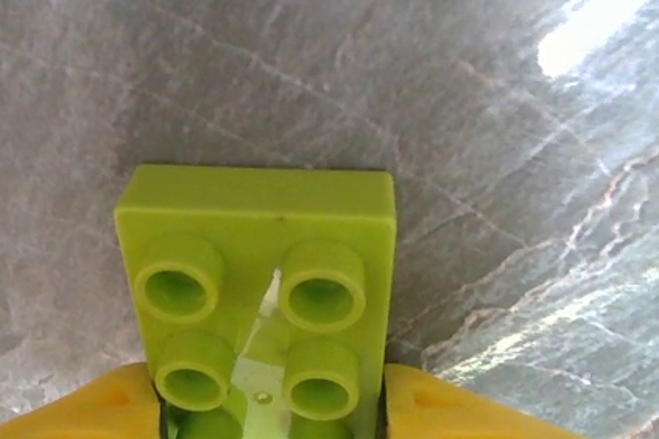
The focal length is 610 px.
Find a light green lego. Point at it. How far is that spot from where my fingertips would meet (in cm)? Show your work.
Where the fingertips would meet: at (281, 396), depth ≈ 9.3 cm
Light green lego: at (260, 270), depth ≈ 7.0 cm
Forward = object depth - fingertip depth = 7.0 - 9.3 = -2.3 cm
Right of the fingertips ≈ -0.2 cm
Down from the fingertips ≈ -2.3 cm
Distance = sqrt(forward^2 + right^2 + down^2) = sqrt((-2.3)^2 + (-0.2)^2 + (-2.3)^2) = 3.3 cm
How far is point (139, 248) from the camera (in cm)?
7.1
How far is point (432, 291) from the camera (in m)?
0.082
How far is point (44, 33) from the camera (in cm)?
6.7
